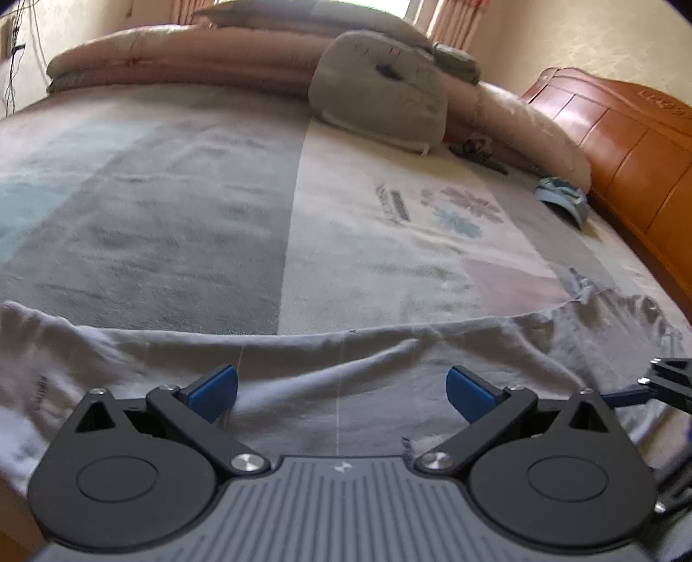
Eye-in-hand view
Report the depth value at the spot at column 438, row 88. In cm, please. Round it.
61 cm
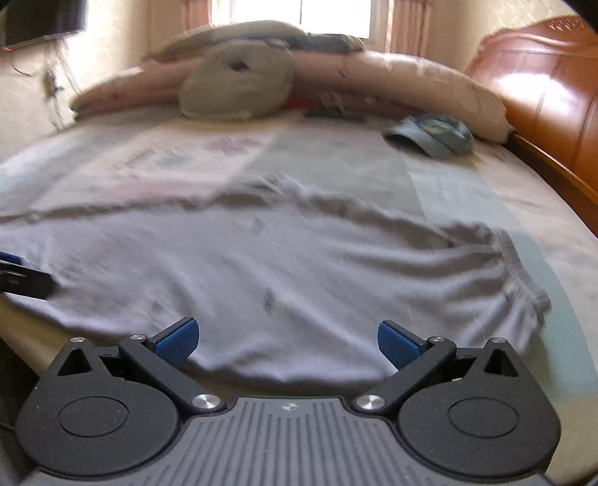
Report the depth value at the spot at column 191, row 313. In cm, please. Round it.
17 cm
